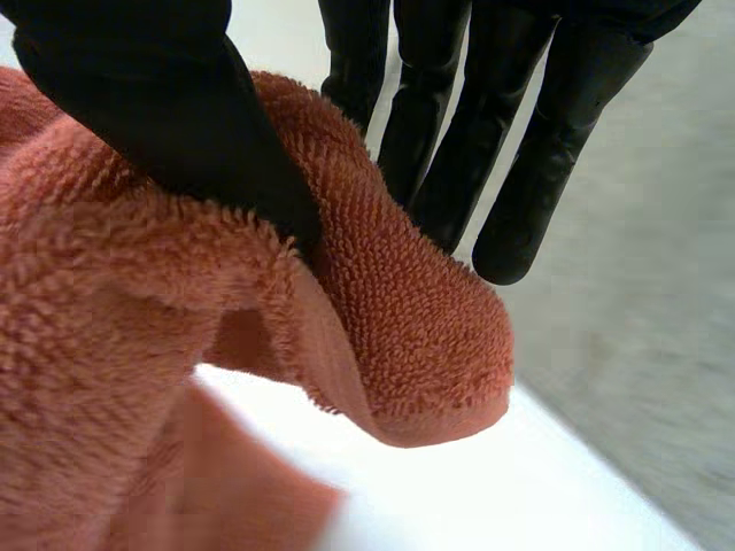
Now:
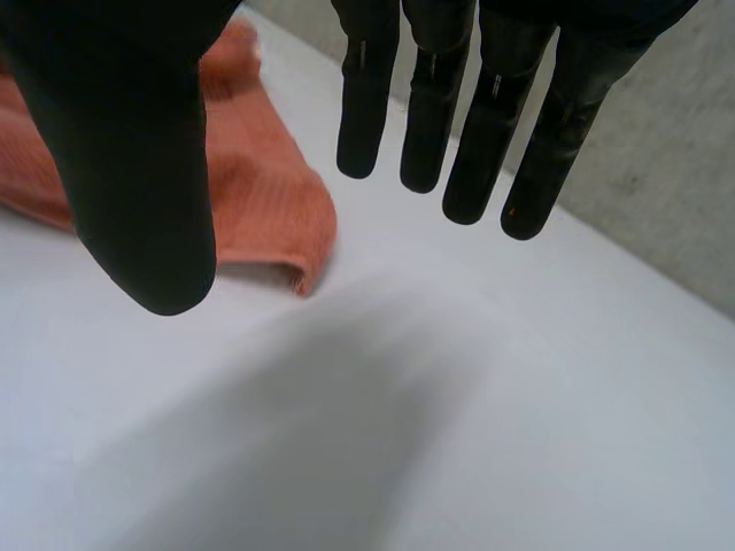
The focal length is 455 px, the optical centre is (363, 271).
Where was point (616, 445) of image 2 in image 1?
out of view
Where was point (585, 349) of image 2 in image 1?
out of view
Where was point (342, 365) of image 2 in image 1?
out of view
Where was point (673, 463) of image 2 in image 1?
out of view
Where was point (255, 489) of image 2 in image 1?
out of view
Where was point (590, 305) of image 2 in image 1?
out of view
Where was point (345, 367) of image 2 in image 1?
out of view
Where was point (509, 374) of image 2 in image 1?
out of view
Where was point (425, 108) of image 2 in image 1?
moved
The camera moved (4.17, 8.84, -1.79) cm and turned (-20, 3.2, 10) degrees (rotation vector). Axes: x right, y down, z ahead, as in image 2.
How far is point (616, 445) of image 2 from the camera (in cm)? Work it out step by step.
In image 1: out of view, so can't triangulate
Estimated depth: about 31.6 cm
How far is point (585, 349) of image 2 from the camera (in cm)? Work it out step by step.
In image 1: out of view, so can't triangulate
Estimated depth: about 38.5 cm
